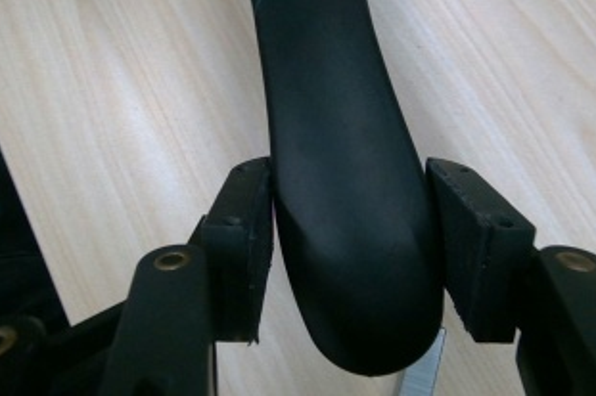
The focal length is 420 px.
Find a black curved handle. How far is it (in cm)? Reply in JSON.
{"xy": [361, 247], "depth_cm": 8.8}
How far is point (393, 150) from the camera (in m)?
0.098
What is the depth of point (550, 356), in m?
0.063
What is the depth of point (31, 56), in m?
0.211
